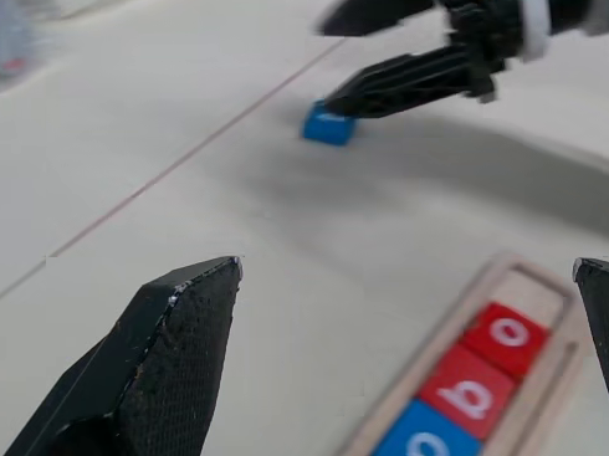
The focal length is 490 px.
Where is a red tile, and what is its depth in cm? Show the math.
Location: (465, 389)
Edge pixels: (435, 369), (501, 412)
Size in pixels = sqrt((501 - 435)^2 + (412 - 369)^2) = 79 px
True size ≈ 3.1 cm
Distance from the camera = focal length * true size / size in pixels = 490 * 3.1 / 79 = 19.2 cm
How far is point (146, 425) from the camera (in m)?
0.062
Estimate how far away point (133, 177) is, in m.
0.271
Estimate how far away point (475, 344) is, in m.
0.216
